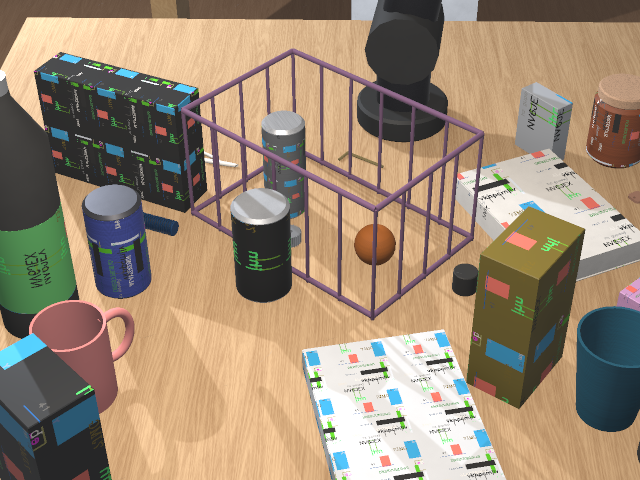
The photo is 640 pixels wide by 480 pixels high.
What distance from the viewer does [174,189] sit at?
138.8 centimetres

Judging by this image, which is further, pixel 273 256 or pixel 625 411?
pixel 273 256

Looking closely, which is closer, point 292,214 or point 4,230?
point 4,230

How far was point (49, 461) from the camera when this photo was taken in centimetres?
93.6

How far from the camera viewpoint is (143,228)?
1244 millimetres

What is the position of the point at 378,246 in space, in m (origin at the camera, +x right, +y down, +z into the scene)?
(0.069, 0.008, 1.288)

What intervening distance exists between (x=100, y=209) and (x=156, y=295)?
0.132 metres

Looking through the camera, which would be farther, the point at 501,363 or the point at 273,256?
the point at 273,256

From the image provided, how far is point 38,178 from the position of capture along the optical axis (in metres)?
1.108

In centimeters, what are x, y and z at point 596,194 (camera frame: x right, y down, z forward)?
(34.7, -5.7, 137.5)

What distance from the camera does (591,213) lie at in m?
1.345

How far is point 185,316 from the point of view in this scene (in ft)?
4.111

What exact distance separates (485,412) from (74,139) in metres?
0.645

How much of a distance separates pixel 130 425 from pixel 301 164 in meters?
0.400

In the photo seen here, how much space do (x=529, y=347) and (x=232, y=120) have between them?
65.7 centimetres

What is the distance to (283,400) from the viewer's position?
1.151 meters

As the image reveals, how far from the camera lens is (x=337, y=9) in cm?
339.0
